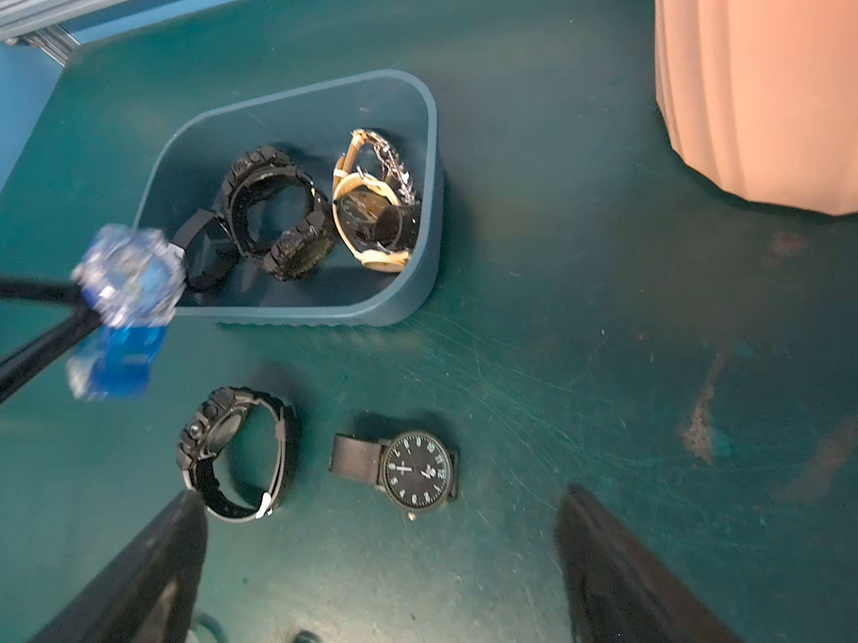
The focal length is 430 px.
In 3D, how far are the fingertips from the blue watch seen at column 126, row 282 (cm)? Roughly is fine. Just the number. 16
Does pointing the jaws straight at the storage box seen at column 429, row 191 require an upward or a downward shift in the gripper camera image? up
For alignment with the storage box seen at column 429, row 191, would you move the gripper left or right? right
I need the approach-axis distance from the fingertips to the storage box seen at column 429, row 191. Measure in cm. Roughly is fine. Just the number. 18
